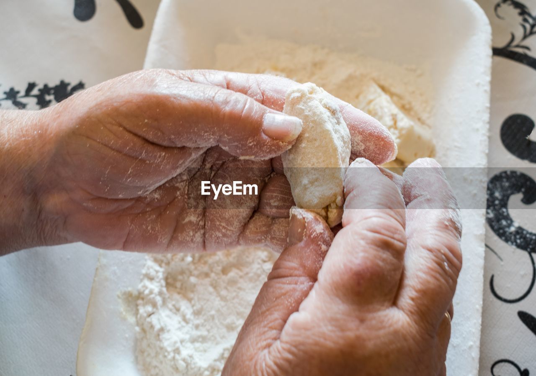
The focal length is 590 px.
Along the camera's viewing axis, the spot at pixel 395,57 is 12 inches out.
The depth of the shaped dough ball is 8 inches.
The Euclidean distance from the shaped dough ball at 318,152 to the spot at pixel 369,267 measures 2 inches.
